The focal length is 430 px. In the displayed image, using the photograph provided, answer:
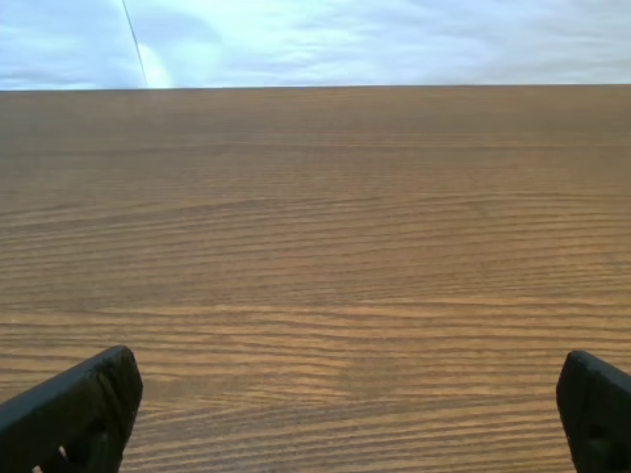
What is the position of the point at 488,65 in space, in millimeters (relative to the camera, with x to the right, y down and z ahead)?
(235, -233, 569)

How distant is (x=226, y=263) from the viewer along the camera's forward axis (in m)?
0.334

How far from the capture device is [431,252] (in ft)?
1.087

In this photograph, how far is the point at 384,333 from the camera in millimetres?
276

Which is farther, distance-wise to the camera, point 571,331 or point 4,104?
point 4,104

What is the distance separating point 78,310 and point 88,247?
6.9 cm

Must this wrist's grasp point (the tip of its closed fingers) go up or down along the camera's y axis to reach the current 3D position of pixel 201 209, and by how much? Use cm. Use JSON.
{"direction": "up", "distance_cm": 5.5}

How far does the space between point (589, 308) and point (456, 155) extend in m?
0.213

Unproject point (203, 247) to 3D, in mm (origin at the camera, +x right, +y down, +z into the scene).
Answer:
(-89, 9, 349)

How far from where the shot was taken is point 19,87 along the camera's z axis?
61.3cm

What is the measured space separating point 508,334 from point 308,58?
0.448 meters

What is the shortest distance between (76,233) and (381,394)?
284 mm

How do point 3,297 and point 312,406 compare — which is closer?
point 312,406

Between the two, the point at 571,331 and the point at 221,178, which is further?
the point at 221,178

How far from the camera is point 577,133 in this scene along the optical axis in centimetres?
47.0

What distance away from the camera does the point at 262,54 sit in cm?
57.3

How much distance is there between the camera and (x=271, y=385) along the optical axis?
0.826ft

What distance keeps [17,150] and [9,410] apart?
50.4 centimetres

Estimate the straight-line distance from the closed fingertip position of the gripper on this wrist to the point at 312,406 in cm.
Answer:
15.5

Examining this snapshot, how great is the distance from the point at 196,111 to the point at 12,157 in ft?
0.652

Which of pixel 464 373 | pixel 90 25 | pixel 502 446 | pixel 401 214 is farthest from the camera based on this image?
pixel 90 25

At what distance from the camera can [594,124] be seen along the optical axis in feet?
1.593

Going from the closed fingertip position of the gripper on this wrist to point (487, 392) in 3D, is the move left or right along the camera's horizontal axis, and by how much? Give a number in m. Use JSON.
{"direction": "right", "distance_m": 0.091}

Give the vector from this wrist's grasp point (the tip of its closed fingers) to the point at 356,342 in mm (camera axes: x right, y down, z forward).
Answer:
(19, 36, 173)

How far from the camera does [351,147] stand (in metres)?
0.462

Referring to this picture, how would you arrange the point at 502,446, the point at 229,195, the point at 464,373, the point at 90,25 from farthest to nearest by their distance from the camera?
the point at 90,25 > the point at 229,195 > the point at 464,373 > the point at 502,446

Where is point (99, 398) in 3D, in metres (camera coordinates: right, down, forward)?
(-0.042, 0.032, 0.086)
